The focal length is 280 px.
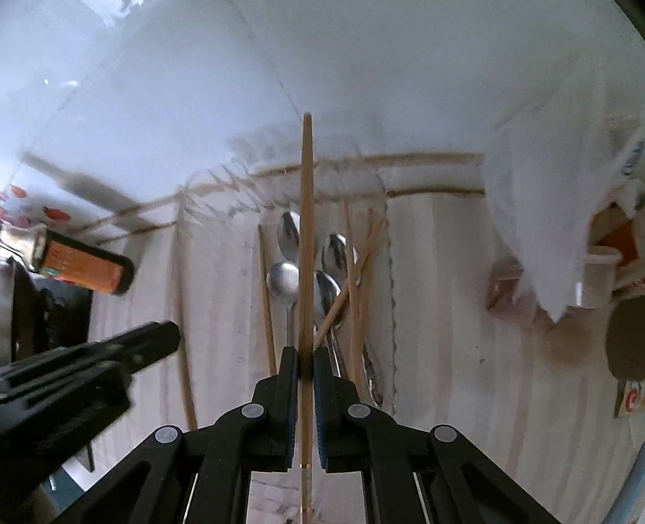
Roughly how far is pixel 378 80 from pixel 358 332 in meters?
0.199

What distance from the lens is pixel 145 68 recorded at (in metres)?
0.122

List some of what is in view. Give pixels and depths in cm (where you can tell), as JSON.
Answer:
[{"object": "white plastic bag", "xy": [537, 212], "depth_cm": 12.4}, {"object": "orange cylindrical canister", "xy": [84, 266], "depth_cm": 25.4}, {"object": "single wooden chopstick", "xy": [306, 230], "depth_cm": 13.0}, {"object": "clear plastic tray", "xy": [390, 266]}]

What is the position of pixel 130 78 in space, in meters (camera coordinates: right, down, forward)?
(-0.128, -0.131, 0.126)

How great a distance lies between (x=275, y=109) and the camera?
18.0 cm

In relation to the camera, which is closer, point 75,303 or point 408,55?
point 408,55

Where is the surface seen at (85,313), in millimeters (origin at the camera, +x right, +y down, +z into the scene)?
(-416, 83, 353)

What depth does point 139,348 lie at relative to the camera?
0.108m

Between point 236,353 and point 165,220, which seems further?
point 165,220

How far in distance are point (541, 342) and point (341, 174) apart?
24.4cm

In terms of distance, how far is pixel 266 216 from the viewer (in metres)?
0.294

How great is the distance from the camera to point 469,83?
138 millimetres

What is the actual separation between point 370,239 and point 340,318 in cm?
7.8

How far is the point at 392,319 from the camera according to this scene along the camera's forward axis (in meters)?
0.234

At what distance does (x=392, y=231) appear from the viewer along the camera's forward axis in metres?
0.256

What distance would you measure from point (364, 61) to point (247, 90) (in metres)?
0.080

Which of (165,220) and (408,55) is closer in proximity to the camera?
(408,55)

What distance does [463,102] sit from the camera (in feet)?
0.512
